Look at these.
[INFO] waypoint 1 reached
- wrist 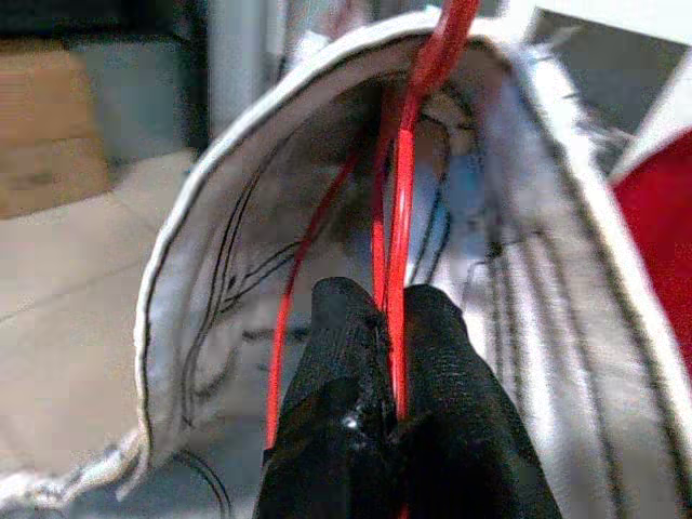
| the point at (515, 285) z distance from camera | 97 mm. |
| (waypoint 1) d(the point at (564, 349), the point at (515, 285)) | 19 mm. |
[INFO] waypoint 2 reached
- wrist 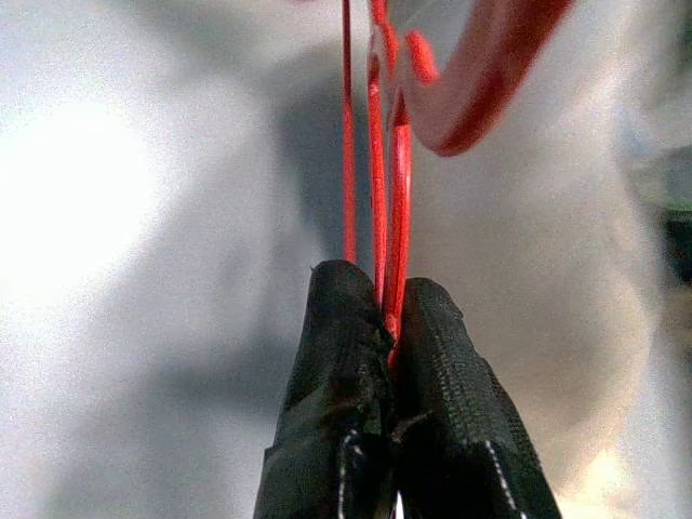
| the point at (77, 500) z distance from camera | 142 mm. |
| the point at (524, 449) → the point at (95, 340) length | 165 mm. |
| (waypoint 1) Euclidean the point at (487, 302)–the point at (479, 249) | 14 mm. |
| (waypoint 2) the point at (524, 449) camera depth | 58 mm. |
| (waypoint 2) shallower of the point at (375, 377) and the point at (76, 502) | The point at (375, 377). |
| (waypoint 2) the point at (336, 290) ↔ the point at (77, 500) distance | 128 mm. |
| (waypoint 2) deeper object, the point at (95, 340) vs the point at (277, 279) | The point at (277, 279). |
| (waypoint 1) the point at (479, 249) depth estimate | 113 mm. |
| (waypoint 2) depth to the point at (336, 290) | 77 mm. |
